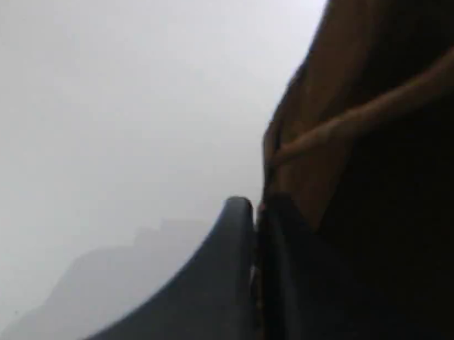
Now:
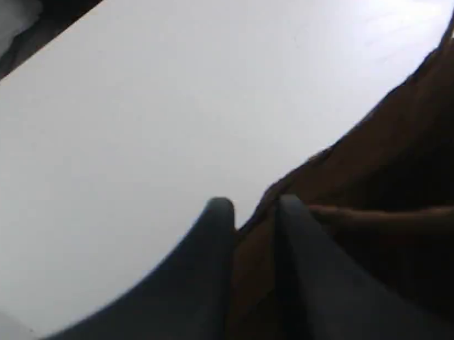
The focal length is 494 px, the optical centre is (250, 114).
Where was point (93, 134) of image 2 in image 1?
[35, 108]
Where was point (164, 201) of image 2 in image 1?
[123, 160]
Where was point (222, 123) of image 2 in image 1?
[168, 69]
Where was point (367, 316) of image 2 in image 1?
on the gripper
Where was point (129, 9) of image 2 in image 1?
out of view
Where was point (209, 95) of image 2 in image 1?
[149, 42]
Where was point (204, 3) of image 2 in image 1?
out of view
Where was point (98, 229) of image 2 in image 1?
[60, 202]
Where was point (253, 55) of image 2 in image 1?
out of view
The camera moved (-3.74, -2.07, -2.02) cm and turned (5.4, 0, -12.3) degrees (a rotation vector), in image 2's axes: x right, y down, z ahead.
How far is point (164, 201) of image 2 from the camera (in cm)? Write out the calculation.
Same point in image 1: (123, 160)
Lens distortion: small
Without the rotation = (123, 160) rotated by (-5.4, 0, 12.3) degrees = (110, 179)
Disparity in x = 110 − 164 = -54 px
Pixels from centre = 110 − 250 = -140 px
Depth = (focal length × move right − pixels from centre × move ahead) ÷ disparity = (494 × (-3.74) − (-140) × (-2.02)) ÷ (-54) = (-1847.56 − 282.8) ÷ (-54) = -2130.36 ÷ (-54) = 39.5 cm
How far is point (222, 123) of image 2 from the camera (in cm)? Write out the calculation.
Same point in image 1: (168, 69)
Lens distortion: small
Without the rotation = (168, 69) rotated by (-5.4, 0, 12.3) degrees = (175, 99)
Disparity in x = 175 − 222 = -47 px
Pixels from centre = 175 − 250 = -75 px
Depth = (focal length × move right − pixels from centre × move ahead) ÷ disparity = (494 × (-3.74) − (-75) × (-2.02)) ÷ (-47) = (-1847.56 − 151.5) ÷ (-47) = -1999.06 ÷ (-47) = 42.5 cm
